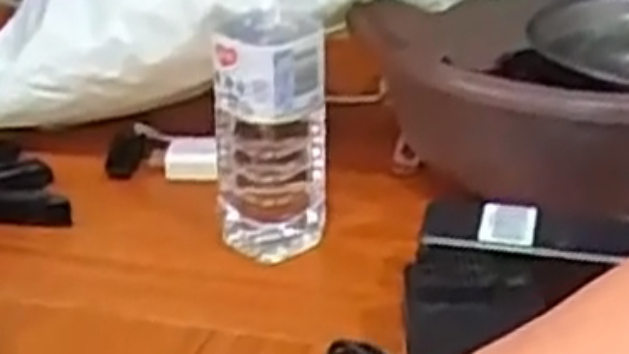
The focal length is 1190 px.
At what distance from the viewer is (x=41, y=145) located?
886 millimetres

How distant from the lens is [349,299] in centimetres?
71.8

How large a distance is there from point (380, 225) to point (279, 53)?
16.2cm

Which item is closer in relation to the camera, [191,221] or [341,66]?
[191,221]

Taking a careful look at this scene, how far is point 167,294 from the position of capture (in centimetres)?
70.8

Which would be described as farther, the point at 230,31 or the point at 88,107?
the point at 88,107

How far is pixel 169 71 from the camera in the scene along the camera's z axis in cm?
79.6

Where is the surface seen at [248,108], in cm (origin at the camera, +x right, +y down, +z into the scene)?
(-3.9, -4.0, 70.4)

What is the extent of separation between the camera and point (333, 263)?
0.761 meters

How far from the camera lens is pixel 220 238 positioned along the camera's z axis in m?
0.784

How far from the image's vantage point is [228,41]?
68.7cm

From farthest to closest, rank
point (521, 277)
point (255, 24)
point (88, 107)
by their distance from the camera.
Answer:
1. point (88, 107)
2. point (255, 24)
3. point (521, 277)

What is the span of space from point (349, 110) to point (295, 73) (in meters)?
0.255

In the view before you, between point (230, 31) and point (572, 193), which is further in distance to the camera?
point (572, 193)

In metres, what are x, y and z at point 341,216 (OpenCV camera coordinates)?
(0.018, 0.026, 0.799)

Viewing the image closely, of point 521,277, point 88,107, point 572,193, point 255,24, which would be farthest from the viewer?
point 88,107

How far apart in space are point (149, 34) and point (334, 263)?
20.2 centimetres

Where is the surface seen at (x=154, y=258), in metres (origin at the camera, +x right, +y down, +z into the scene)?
(-0.103, 0.052, 0.762)

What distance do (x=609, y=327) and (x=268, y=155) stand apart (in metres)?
0.444

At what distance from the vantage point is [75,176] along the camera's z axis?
34.37 inches

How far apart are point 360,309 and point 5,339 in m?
0.205

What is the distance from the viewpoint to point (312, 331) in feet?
2.249

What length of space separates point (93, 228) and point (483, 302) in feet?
0.978
